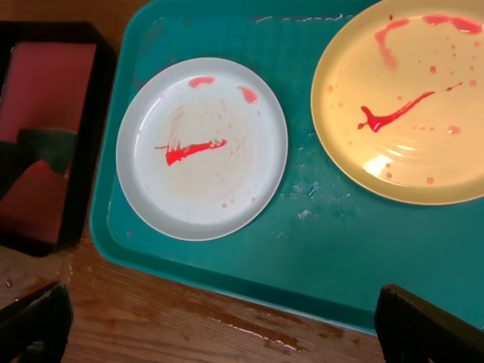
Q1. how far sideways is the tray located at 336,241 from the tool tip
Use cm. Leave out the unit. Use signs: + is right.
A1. 10.4

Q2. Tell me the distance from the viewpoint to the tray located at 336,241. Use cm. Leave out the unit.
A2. 29.9

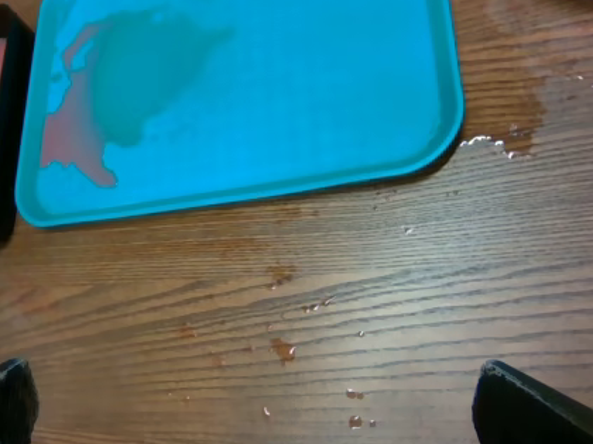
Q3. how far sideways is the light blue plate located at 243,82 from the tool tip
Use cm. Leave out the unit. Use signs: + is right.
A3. -1.0

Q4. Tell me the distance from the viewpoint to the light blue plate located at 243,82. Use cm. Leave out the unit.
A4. 39.2

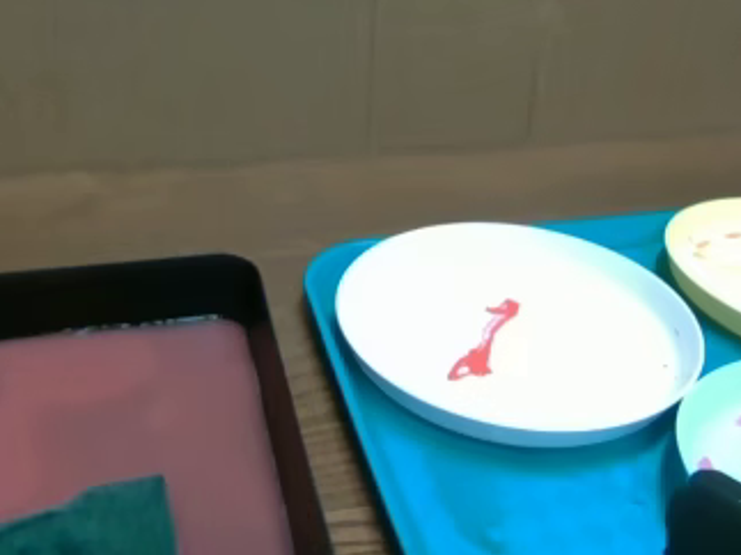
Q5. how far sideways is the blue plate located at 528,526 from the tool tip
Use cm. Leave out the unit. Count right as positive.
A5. 8.8

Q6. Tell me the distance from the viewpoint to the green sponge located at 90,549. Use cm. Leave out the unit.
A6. 25.8

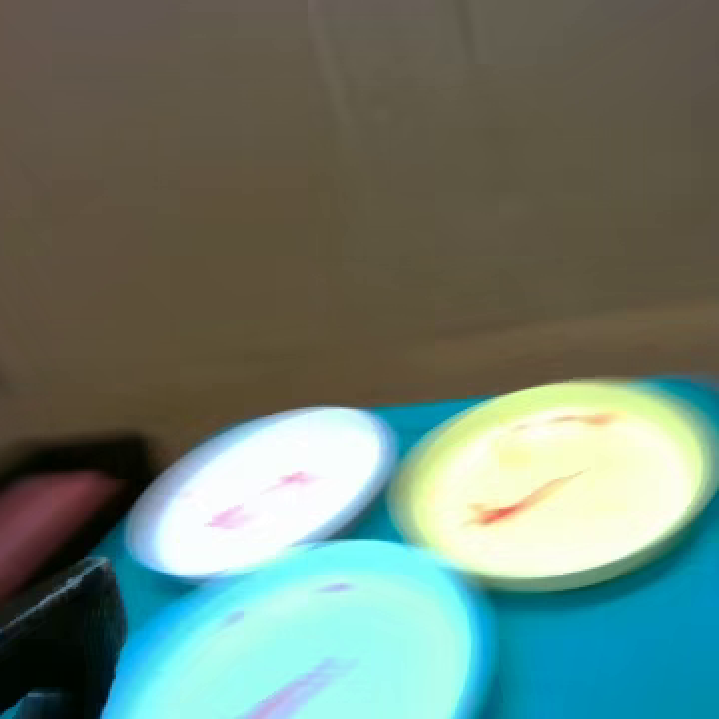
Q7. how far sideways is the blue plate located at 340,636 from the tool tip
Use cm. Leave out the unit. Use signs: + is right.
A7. -4.7

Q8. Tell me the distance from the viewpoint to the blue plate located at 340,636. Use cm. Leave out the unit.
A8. 33.3

